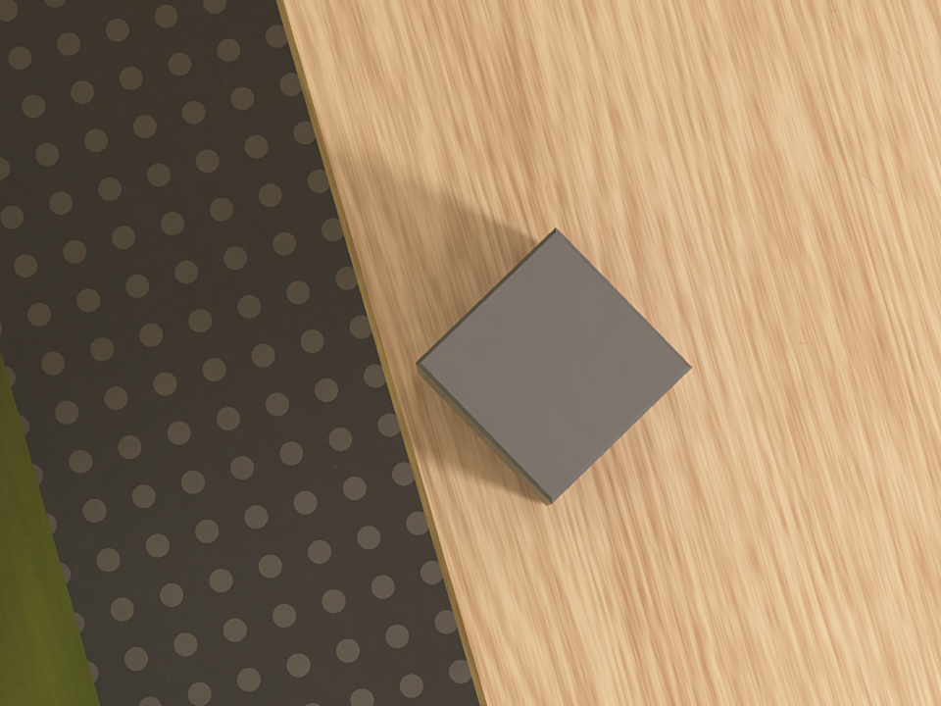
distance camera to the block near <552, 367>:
721mm
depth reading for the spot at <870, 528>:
769mm
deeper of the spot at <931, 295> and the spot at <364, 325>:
the spot at <364, 325>
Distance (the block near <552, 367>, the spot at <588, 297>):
20mm
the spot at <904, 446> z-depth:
771mm
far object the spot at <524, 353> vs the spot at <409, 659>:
the spot at <409, 659>
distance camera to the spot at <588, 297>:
722mm
